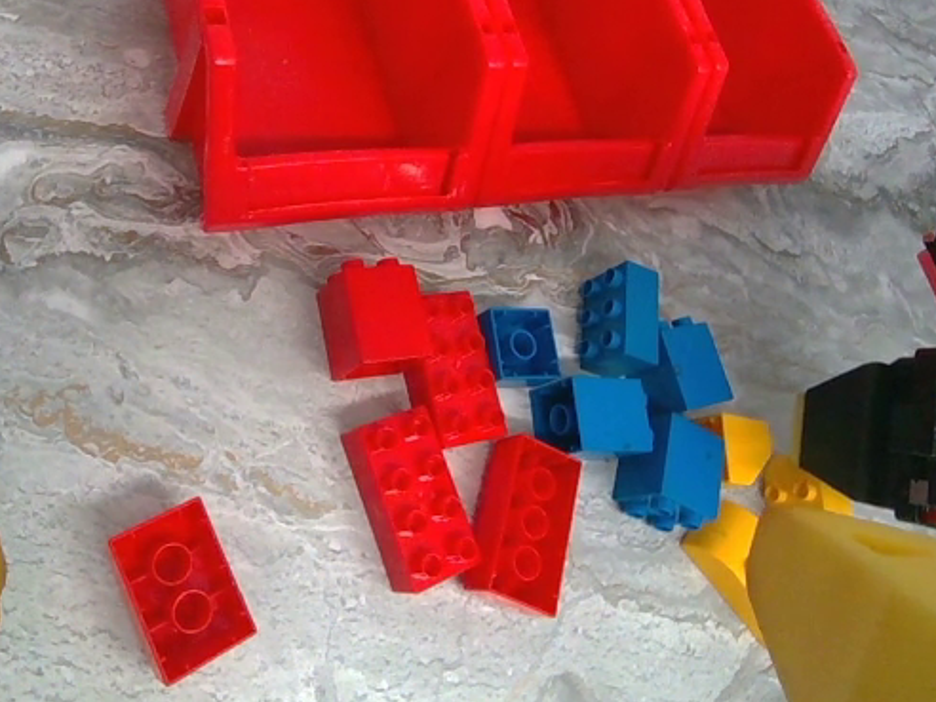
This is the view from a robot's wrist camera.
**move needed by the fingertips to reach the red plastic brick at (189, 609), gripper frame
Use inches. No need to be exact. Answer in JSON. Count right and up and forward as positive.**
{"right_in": -2, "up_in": -5, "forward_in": 4}

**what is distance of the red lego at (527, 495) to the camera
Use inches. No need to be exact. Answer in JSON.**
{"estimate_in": 12}

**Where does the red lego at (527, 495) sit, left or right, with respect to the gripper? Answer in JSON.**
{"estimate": "right"}

